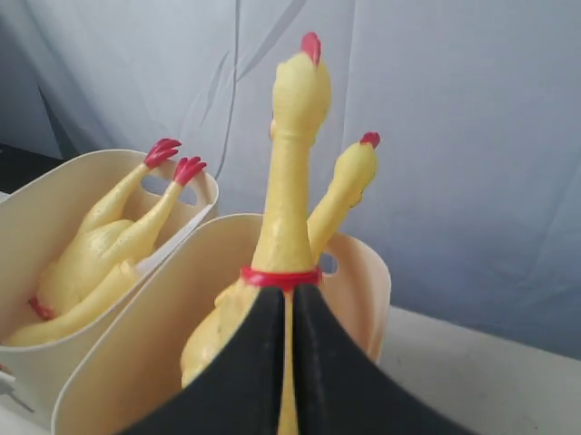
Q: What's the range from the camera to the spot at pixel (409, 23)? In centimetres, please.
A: approximately 44.7 centimetres
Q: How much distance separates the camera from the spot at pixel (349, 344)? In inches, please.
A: approximately 3.4 inches
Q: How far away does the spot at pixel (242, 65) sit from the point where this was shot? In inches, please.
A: approximately 21.9 inches
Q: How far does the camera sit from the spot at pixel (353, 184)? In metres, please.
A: approximately 0.390 metres
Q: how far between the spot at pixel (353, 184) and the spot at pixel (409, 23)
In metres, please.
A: approximately 0.183 metres
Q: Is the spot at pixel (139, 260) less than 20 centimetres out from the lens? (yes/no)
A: no
